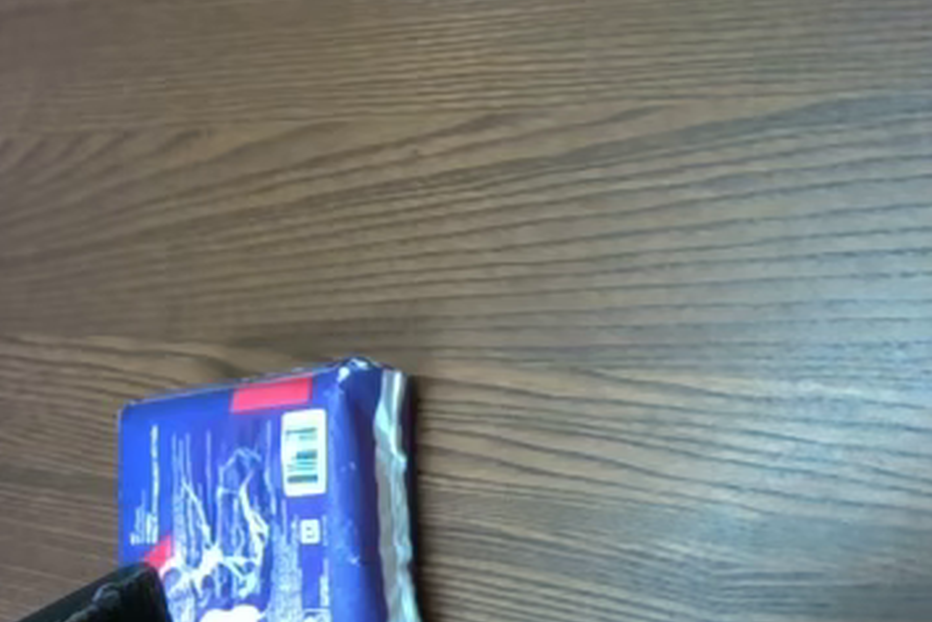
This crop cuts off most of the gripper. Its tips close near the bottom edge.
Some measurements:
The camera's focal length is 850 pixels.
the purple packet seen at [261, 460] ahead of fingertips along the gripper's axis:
21.3 centimeters
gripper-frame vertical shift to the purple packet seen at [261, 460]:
Down 13.1 centimeters
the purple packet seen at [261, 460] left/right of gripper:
Left
